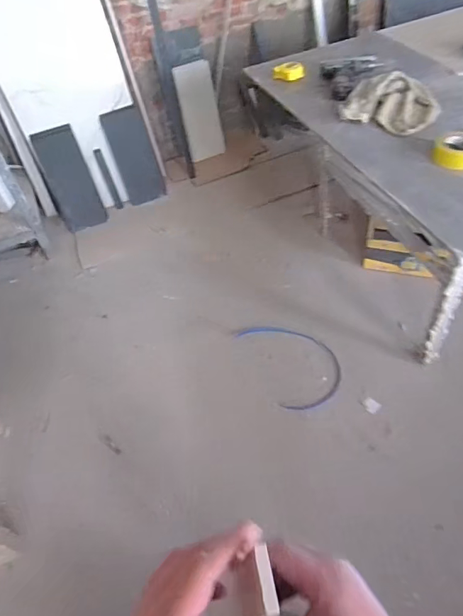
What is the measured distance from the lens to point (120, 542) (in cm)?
144.9

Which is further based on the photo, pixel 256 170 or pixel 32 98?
pixel 256 170

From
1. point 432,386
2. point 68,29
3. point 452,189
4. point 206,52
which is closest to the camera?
point 452,189

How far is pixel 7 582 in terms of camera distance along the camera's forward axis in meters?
1.41

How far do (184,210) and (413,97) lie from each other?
141.4 centimetres

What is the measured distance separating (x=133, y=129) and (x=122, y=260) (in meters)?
0.77

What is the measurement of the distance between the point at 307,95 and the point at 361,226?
81.1cm

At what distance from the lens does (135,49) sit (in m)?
2.35

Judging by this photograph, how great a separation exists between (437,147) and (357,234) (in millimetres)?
927

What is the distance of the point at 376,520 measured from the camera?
1.39m

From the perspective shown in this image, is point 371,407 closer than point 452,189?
No

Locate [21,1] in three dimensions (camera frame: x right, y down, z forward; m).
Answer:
(-0.908, -1.328, 1.908)

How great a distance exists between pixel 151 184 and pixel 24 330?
1.14m

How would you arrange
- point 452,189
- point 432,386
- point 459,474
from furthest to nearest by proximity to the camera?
point 432,386, point 459,474, point 452,189

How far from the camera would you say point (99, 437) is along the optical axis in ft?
5.45

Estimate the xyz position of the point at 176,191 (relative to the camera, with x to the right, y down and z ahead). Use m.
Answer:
(-0.328, -0.693, 2.623)

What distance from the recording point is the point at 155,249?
2.36 metres

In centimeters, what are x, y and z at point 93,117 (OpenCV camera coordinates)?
(-69.3, -96.4, 222.6)

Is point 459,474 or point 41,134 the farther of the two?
point 41,134

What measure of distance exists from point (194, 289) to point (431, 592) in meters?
1.40

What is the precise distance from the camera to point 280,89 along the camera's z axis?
5.212 ft

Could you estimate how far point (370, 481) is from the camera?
1487 millimetres

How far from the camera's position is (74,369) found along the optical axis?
1.82 meters
